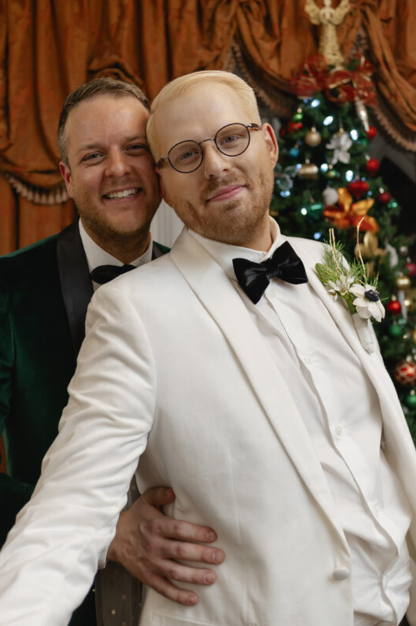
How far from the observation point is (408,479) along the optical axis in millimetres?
1383

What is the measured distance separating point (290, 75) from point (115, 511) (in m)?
3.85

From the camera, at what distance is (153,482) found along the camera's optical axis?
4.15 ft

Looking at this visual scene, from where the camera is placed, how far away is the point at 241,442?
115cm

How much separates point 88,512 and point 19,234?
3.63 metres

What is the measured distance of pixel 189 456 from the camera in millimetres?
1148

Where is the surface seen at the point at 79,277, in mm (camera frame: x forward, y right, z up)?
(1610, -309, 86)

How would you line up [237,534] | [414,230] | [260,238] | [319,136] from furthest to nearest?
1. [414,230]
2. [319,136]
3. [260,238]
4. [237,534]

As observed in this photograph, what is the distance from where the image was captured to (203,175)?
52.8 inches

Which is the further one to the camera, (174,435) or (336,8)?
(336,8)

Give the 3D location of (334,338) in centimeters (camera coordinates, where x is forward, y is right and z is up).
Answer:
(141, 27, -5)

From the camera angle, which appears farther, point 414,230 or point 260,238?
point 414,230

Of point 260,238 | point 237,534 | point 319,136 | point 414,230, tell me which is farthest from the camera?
point 414,230

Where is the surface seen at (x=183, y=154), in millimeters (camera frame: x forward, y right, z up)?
(1370, -50, 322)

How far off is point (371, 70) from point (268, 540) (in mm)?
3671

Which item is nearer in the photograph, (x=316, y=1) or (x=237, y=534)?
(x=237, y=534)

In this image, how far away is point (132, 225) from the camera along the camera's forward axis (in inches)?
62.6

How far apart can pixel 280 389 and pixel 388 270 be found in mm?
2750

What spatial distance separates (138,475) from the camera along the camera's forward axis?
129 centimetres

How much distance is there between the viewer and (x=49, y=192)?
434cm

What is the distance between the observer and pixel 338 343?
1.41 metres

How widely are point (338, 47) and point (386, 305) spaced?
170 cm

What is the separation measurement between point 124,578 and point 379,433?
63cm
